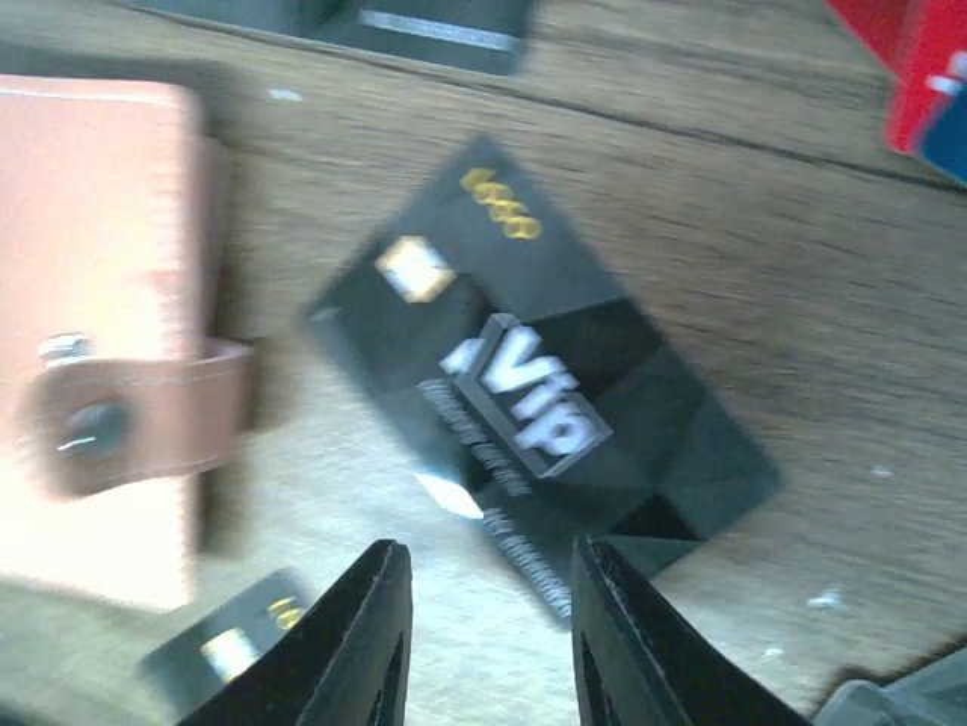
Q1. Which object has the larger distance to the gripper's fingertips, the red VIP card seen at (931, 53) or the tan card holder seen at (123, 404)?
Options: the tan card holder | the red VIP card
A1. the red VIP card

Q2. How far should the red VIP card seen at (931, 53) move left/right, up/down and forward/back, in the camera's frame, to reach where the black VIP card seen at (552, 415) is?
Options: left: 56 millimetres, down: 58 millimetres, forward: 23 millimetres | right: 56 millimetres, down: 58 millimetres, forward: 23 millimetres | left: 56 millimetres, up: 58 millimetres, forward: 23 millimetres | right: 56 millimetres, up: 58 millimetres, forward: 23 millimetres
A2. left: 56 millimetres, down: 58 millimetres, forward: 23 millimetres

